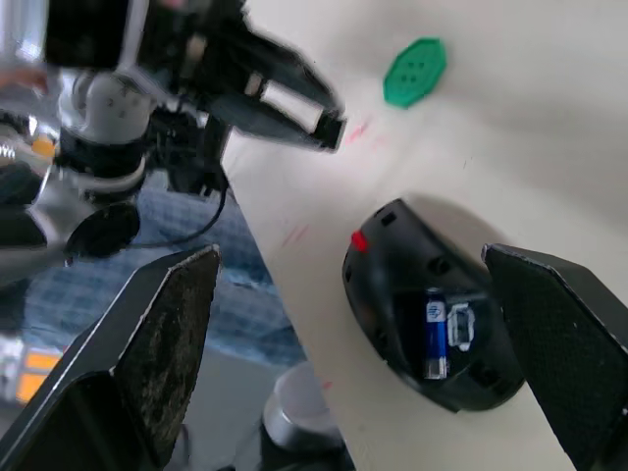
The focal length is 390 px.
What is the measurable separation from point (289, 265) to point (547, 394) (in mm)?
219

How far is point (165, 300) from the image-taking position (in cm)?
6.7

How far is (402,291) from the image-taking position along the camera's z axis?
17.4 centimetres

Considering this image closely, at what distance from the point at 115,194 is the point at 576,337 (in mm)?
328

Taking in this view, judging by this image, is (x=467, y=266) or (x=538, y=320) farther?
(x=467, y=266)

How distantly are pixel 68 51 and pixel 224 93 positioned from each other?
0.203ft

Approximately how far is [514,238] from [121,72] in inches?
7.44

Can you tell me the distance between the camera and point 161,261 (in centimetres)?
7.9

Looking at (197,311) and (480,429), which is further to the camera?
(480,429)

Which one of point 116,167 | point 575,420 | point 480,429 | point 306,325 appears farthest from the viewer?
point 116,167

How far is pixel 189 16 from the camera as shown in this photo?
0.165 m

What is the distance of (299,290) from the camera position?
26.5cm

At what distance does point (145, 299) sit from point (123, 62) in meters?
0.143

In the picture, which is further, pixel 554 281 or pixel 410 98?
pixel 410 98

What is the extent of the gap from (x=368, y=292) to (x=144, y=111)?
7.87 inches

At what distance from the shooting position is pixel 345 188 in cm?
26.4

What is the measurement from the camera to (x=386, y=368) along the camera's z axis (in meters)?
0.193

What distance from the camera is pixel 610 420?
2.34 inches

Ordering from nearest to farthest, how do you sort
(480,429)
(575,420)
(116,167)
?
(575,420)
(480,429)
(116,167)

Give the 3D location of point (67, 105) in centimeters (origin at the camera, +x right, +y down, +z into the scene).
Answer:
(-16.2, -8.3, 24.6)

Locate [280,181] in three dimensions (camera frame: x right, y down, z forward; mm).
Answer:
(-31, -45, 338)

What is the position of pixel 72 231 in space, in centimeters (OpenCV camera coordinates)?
(-20.1, -0.1, 31.3)

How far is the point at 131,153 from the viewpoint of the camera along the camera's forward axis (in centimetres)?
29.2
